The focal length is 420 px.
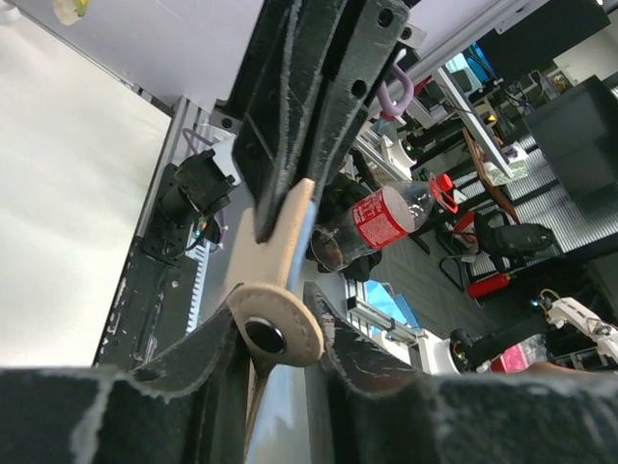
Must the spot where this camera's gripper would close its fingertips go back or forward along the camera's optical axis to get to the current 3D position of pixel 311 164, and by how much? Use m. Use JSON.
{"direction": "forward", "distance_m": 0.026}

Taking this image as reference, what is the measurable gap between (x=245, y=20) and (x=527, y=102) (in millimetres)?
4607

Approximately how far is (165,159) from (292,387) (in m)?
0.458

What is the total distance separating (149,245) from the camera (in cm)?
61.9

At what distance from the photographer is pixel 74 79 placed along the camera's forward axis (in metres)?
0.669

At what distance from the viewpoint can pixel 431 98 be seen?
1.079m

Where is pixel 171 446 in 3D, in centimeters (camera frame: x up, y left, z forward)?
(-2.7, 1.7, 5.2)

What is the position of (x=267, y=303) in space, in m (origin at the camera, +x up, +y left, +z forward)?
(-0.018, 0.011, 0.106)

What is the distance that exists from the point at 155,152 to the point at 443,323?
3134mm

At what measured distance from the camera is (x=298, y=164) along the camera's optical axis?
17.6cm

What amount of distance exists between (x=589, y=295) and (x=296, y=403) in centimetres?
427.2

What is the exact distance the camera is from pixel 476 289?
4262 mm

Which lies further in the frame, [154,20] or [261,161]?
[154,20]

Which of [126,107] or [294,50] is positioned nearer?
[294,50]

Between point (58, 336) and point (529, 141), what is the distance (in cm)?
484.3

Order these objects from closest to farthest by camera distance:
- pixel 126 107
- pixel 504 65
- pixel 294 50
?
pixel 294 50 → pixel 126 107 → pixel 504 65

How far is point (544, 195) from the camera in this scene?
4.250 m

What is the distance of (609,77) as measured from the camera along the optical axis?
416.2 cm

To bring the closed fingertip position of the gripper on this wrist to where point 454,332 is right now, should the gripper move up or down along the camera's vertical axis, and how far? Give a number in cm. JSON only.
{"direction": "down", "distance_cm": 22.7}

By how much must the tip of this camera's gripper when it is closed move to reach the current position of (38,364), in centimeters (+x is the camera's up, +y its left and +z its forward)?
(-12.9, 29.0, 29.4)

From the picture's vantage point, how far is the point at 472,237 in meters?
4.266

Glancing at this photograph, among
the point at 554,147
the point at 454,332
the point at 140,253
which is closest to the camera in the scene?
the point at 140,253

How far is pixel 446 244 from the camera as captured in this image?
4.401 m

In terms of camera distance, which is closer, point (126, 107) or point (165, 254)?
point (165, 254)

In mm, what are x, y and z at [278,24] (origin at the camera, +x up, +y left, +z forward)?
(97, 15, 194)

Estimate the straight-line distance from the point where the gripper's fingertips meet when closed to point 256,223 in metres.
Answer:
0.040

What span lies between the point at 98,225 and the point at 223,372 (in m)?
0.573
